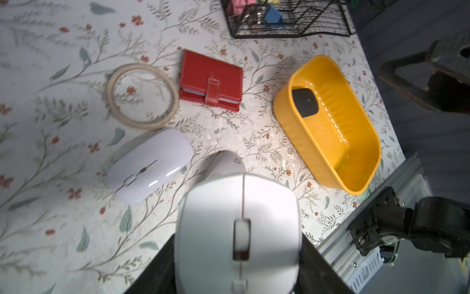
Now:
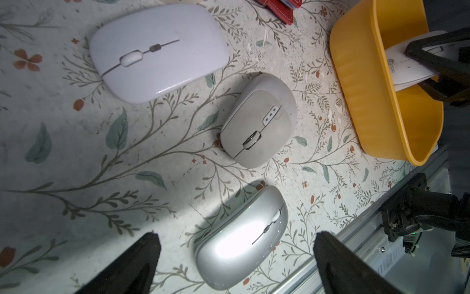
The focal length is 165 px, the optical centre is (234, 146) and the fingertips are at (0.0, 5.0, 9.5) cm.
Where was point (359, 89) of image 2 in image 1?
[300, 143]
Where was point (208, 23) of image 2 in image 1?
[176, 139]
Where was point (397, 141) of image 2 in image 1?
[335, 180]
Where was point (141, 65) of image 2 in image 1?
[135, 182]
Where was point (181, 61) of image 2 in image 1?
[160, 171]
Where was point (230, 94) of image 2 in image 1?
[198, 174]
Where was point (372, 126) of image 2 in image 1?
[317, 167]
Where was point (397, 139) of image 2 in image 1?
[334, 178]
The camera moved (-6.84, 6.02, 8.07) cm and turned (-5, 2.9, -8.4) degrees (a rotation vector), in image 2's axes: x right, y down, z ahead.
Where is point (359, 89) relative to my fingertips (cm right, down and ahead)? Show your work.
Match in image 1: (300, 143)
Lens distortion: small
Corrected for the turn = (300, 143) rotated by (5, -2.9, 8.4) degrees = (291, 138)
Disparity in x = 291 - 359 = -68 px
Pixels from centre = 291 - 234 = 57 px
Depth = (focal length · move right - pixels from centre · move ahead) / disparity = (165 · (-6.84) - 57 · 8.07) / (-68) = (-1128.6 - 459.99) / (-68) = -1588.59 / (-68) = 23.4 cm
Right of the camera ≈ 17.7 cm
Down from the camera ≈ -7.5 cm
Offset = (right, down, depth) - fingertips = (17.7, -7.5, 23.4) - (0.0, 5.0, 9.5) = (17.7, -12.5, 13.9) cm
If I closed now, would that point be between the fingertips? no
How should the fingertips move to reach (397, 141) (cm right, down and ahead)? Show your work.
Match in image 1: (335, 180)
Lens distortion: small
Corrected for the turn = (335, 180) rotated by (5, -2.9, 8.4) degrees = (318, 178)
Disparity in x = 318 - 397 = -79 px
Pixels from centre = 318 - 234 = 84 px
Depth = (focal length · move right - pixels from centre · move ahead) / disparity = (165 · (-6.84) - 84 · 8.07) / (-79) = (-1128.6 - 677.88) / (-79) = -1806.48 / (-79) = 22.9 cm
Right of the camera = (x - centre x) · depth / focal length = (397 - 234) · 22.9 / 165 = 22.6 cm
Down from the camera = (y - centre y) · depth / focal length = (141 - 146) · 22.9 / 165 = -0.7 cm
Offset = (right, down, depth) - fingertips = (22.6, -0.7, 22.9) - (0.0, 5.0, 9.5) = (22.6, -5.7, 13.4) cm
If I closed now, would that point be between the fingertips? no
